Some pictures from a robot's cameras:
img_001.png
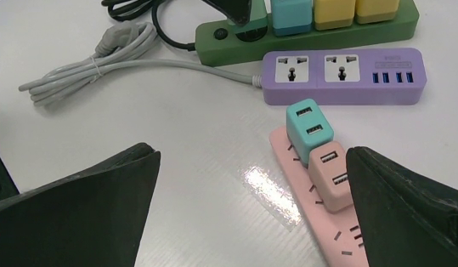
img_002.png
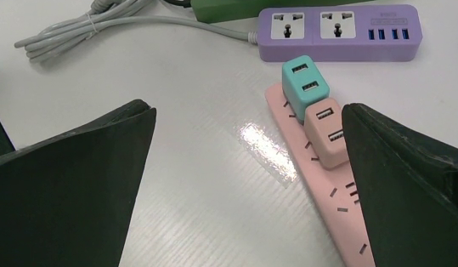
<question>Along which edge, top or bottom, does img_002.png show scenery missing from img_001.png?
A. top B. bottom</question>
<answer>B</answer>
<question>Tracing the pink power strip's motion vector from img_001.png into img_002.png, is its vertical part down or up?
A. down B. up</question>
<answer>B</answer>
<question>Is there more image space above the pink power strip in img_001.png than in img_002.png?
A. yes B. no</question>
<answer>A</answer>
